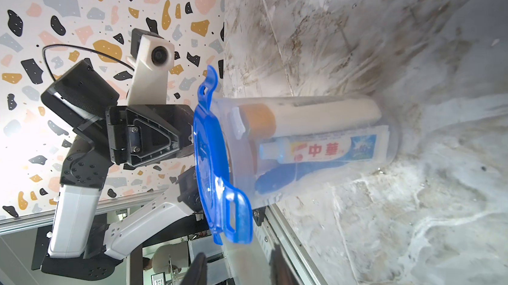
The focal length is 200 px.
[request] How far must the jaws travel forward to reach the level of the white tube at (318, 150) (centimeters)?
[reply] Approx. 7.0 cm.
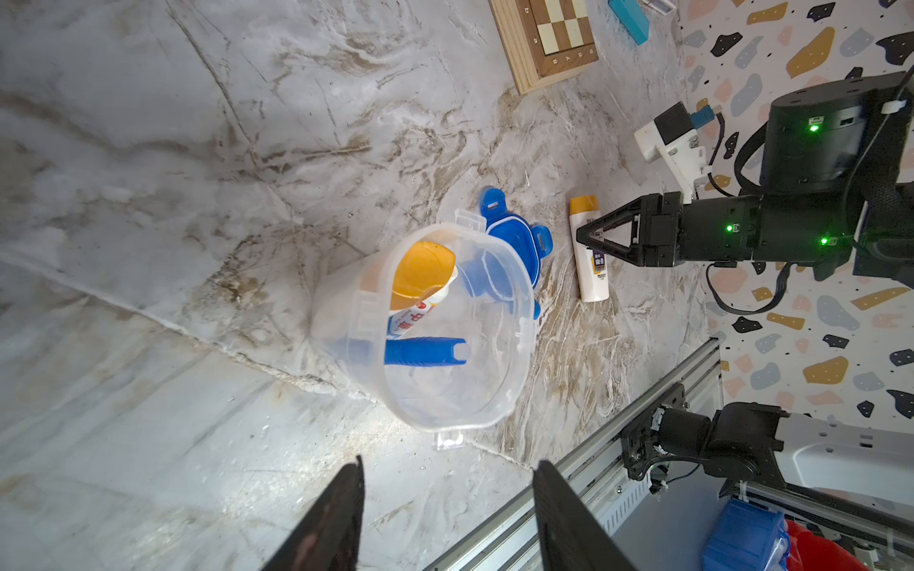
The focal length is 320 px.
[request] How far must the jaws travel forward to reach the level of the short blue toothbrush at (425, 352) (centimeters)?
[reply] Approx. 7.6 cm.
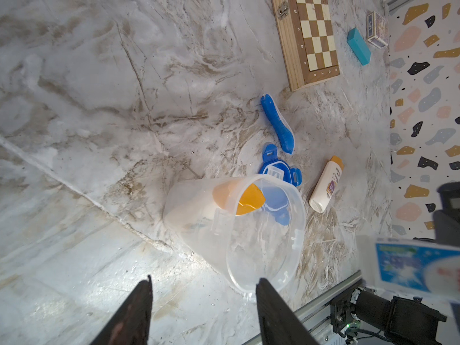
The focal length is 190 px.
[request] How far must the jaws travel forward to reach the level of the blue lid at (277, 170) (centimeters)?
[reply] Approx. 24.3 cm.
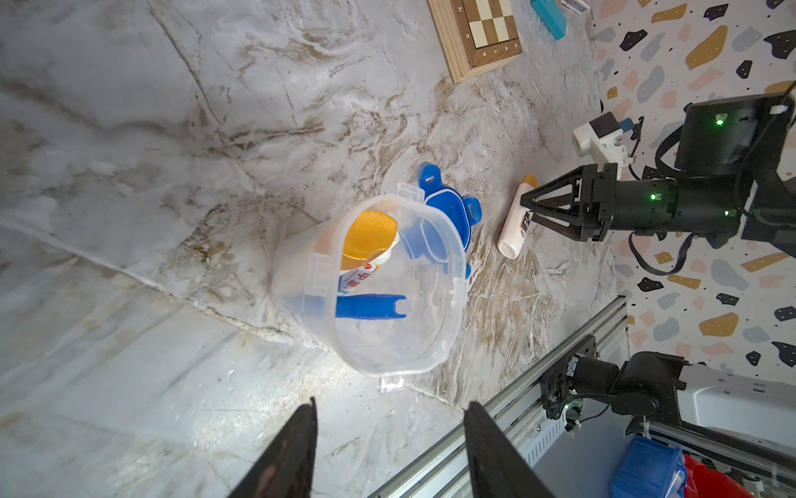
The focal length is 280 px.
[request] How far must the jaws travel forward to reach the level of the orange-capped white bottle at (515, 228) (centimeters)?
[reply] Approx. 30.0 cm.
